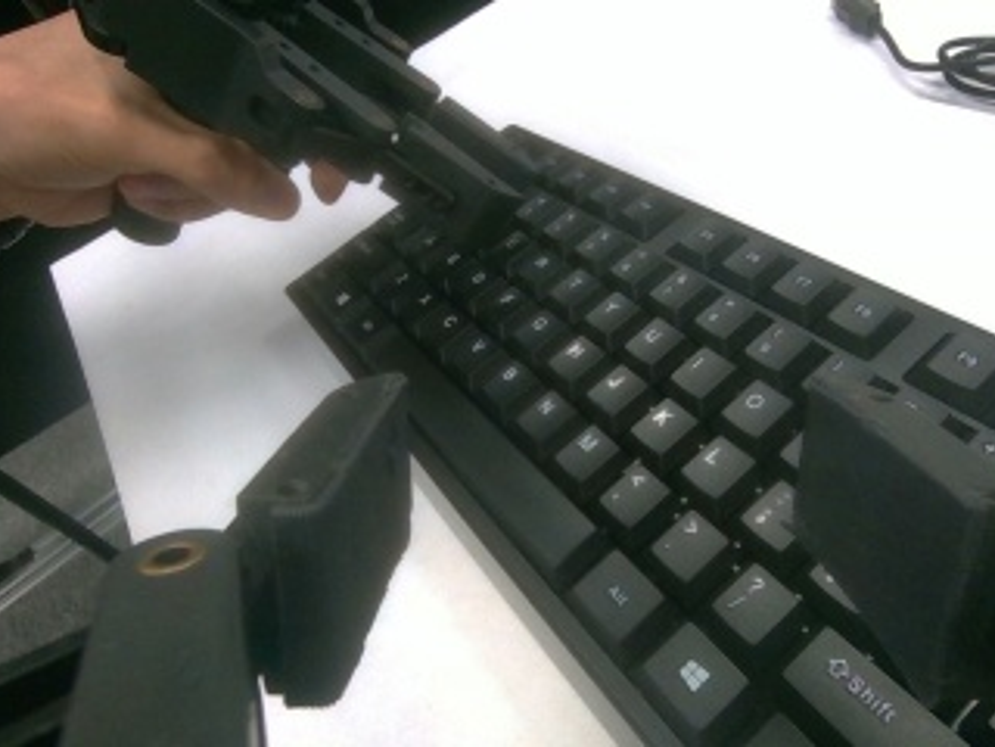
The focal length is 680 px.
Query: Can you estimate how wide the space bar actually is in centimeters? Answer in JSON.
Result: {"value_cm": 1.7}
Query: From where this photo was taken, how far away is the keyboard in centimeters? Answer in JSON.
Result: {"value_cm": 20.4}
Query: How far back from the lens is the space bar in centimeters? Answer in JSON.
Result: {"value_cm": 17.2}
